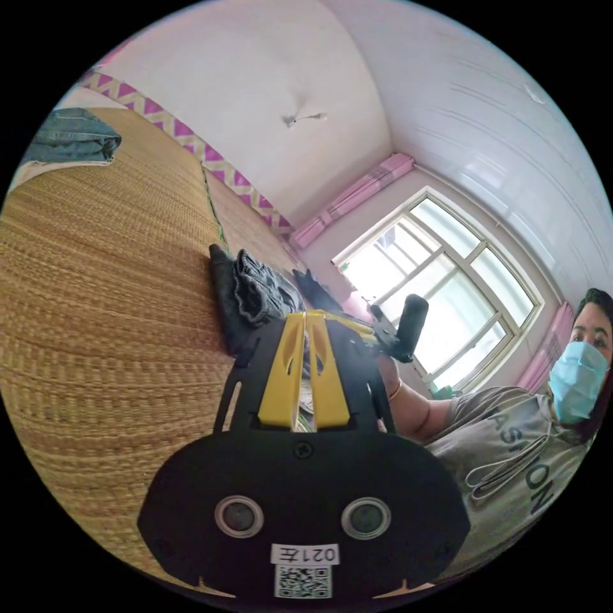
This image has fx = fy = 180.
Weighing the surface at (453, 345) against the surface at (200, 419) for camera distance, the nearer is the surface at (200, 419).
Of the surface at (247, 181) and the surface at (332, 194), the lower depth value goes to the surface at (247, 181).
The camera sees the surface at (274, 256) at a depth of 1.72m.
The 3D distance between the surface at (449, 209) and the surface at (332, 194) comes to 2.53m.
